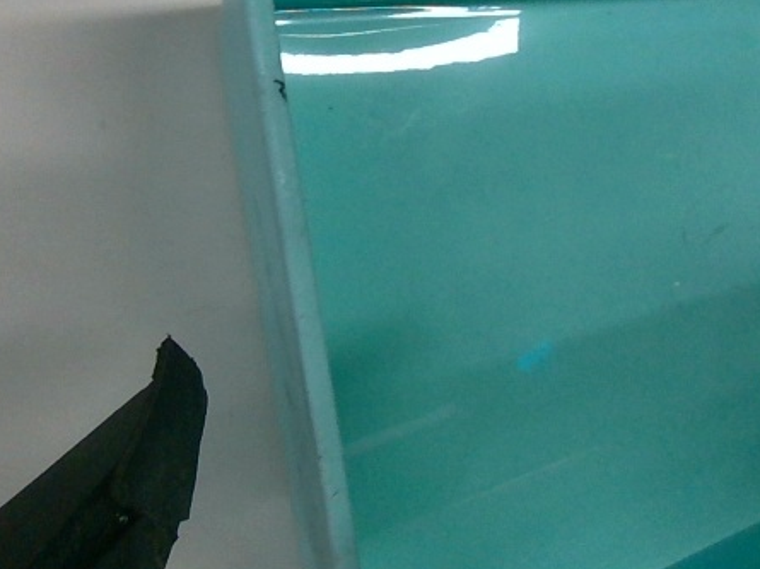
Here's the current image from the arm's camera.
Left/right offset of the box with respect to the end effector? Round it.
Answer:
right by 0.04 meters
How far ahead of the fingertips is the box, measured along the gripper's pointing direction? Round it.
Answer:
0.14 meters
